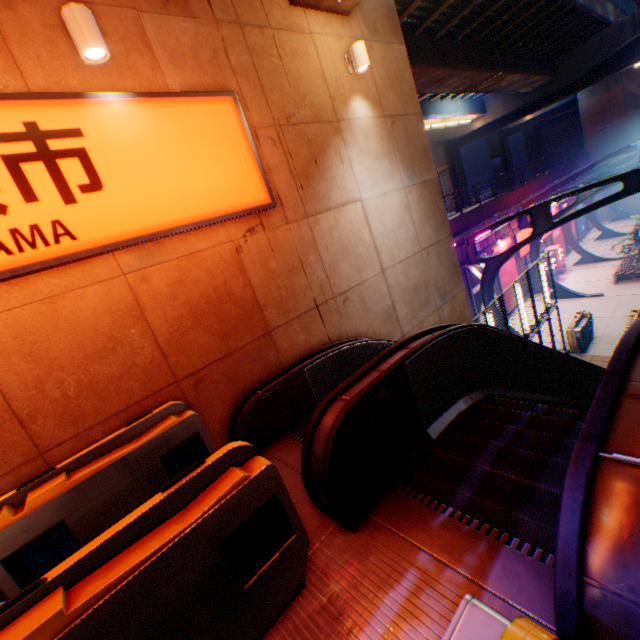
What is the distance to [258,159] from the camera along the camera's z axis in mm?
4820

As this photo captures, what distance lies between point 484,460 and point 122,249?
14.7 ft

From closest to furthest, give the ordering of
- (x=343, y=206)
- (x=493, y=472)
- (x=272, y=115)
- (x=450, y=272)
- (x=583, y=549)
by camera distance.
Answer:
1. (x=583, y=549)
2. (x=493, y=472)
3. (x=272, y=115)
4. (x=343, y=206)
5. (x=450, y=272)

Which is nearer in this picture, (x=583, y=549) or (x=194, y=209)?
(x=583, y=549)

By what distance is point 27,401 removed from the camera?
10.9 ft

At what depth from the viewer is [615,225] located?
31188 millimetres

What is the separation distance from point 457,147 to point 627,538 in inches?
1570

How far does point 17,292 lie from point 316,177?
453cm

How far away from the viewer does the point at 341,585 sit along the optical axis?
2.36 meters

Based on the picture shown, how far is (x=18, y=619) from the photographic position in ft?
5.30

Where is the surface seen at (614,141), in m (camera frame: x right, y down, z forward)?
(28.99, -17.57, 31.50)

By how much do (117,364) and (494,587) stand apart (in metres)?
4.11

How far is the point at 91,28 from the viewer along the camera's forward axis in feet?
11.1

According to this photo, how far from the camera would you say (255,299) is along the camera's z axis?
4945 millimetres

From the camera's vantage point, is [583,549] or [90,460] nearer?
[583,549]

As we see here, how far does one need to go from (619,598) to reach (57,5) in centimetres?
657

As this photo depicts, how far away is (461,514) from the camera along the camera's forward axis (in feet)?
8.39

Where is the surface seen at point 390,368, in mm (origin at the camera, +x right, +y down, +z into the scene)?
(697, 480, 3164)

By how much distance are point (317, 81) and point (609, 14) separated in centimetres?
3034

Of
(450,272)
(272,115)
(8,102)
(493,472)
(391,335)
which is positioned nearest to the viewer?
(493,472)

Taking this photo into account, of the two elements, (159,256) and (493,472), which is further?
(159,256)

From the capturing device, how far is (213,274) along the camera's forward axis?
4.55 meters

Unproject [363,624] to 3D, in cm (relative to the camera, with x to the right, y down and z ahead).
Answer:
(28, 198, 209)
